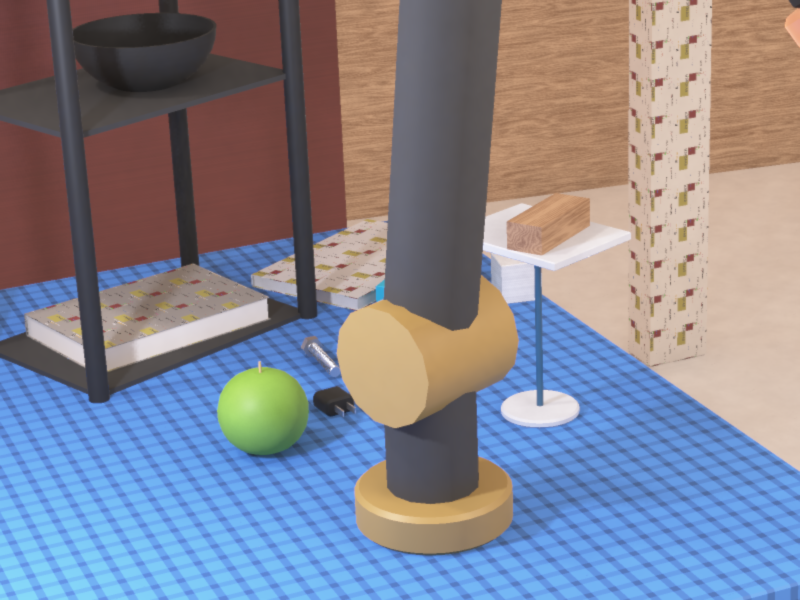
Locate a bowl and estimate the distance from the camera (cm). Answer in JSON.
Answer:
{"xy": [144, 61], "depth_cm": 195.6}

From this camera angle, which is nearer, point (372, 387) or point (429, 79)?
point (429, 79)

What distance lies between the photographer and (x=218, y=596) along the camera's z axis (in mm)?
1596

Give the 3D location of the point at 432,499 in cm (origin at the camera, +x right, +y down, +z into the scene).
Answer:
(2.7, 16.5, 165.3)

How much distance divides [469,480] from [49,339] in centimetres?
60.6

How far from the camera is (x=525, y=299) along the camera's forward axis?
2167 mm

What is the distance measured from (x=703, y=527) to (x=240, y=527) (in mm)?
391

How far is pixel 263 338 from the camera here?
82.71 inches

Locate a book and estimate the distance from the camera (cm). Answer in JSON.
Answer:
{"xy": [152, 316], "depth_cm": 208.7}

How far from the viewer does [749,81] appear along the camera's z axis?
548.6 centimetres

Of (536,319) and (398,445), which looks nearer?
(398,445)

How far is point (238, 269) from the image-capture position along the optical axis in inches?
90.54

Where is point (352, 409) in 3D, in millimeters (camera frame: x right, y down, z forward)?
(-45, 104, 1901)

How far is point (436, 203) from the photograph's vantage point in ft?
5.075

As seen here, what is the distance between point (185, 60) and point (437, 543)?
0.604 m

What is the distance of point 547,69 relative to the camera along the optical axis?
209.08 inches

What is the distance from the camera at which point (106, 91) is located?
201.5 cm

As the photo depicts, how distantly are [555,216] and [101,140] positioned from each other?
0.957 m

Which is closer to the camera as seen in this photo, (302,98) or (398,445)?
(398,445)
